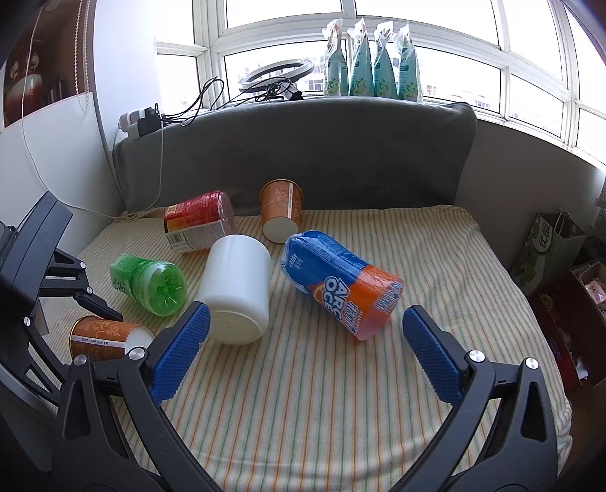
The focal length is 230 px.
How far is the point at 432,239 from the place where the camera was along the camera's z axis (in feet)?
0.993

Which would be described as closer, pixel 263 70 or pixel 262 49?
pixel 263 70

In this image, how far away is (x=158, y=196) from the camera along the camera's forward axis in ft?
1.545

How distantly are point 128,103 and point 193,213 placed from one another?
57.2cm

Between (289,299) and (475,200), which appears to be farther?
(475,200)

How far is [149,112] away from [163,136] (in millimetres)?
146

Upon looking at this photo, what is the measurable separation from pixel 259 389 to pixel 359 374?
0.087m

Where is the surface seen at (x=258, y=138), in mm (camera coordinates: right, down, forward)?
(-82, -182, 385)

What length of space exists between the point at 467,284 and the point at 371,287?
0.157 meters

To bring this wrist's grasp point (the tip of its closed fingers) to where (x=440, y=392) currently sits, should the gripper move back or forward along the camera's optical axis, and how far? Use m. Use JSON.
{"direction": "back", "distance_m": 0.067}

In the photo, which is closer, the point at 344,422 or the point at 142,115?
the point at 344,422

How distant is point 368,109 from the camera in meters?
0.340

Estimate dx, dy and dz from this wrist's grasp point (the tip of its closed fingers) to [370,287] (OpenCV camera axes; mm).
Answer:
(51, 1, 47)

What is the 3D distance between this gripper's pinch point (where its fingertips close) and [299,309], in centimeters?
11.9

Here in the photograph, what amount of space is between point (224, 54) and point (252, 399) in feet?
4.417

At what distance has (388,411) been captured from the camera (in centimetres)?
13.9

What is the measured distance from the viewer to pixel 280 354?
198 millimetres

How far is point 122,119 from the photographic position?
38.1cm

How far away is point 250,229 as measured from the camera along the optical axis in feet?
1.236

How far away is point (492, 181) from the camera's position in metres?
0.359

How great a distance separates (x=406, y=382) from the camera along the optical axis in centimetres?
15.8

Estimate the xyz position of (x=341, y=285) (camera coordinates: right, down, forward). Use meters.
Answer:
(0.031, 0.038, 0.192)

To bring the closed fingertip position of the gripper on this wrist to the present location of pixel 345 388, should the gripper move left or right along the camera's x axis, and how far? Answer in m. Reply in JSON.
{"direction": "right", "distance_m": 0.033}

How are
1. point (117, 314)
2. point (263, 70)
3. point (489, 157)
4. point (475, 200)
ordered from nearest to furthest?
point (117, 314) < point (489, 157) < point (475, 200) < point (263, 70)

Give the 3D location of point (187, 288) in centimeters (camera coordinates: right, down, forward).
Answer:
(-15.6, 6.5, 27.8)

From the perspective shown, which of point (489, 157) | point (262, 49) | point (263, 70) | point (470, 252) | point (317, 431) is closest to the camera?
point (317, 431)

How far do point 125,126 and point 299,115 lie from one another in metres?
0.436
